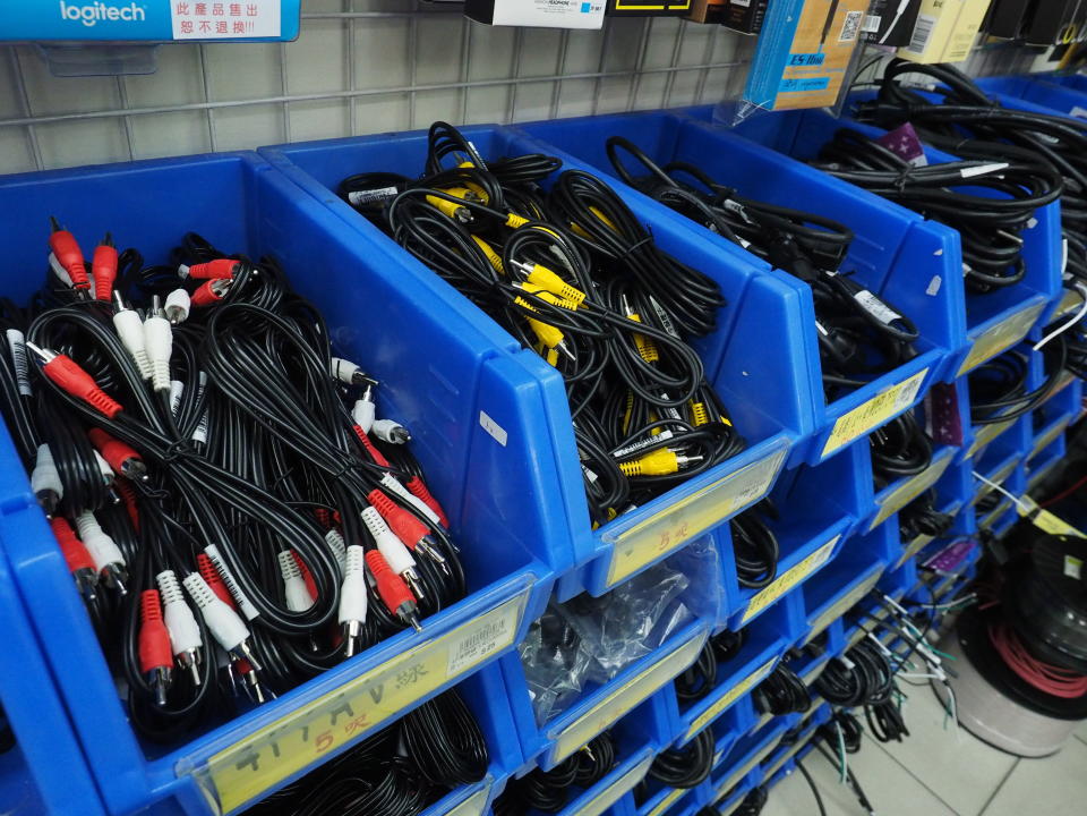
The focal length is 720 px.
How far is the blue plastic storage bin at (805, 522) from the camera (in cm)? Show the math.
Opposite edges: (864, 440), (730, 629)
Real size ≈ 29.6 cm
Size in the image = √((864 − 730)² + (629 − 440)²) = 232 px
Depth = focal length × real size ÷ size in the image = 720 × 29.6 ÷ 232 = 91.9 cm
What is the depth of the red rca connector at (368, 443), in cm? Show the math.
Opposite edges: (352, 425), (386, 467)
Real size ≈ 4.4 cm
Size in the image = √((386 − 352)² + (467 − 425)²) = 54 px
Depth = focal length × real size ÷ size in the image = 720 × 4.4 ÷ 54 = 58.7 cm
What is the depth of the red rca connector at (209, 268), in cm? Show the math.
Opposite edges: (178, 270), (238, 268)
Real size ≈ 5.4 cm
Size in the image = √((238 − 178)² + (270 − 268)²) = 60 px
Depth = focal length × real size ÷ size in the image = 720 × 5.4 ÷ 60 = 64.8 cm
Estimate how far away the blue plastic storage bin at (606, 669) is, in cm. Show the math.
Opposite edges: (512, 712), (722, 569)
Real size ≈ 25.0 cm
Size in the image = √((722 − 512)² + (712 − 569)²) = 254 px
Depth = focal length × real size ÷ size in the image = 720 × 25.0 ÷ 254 = 70.9 cm
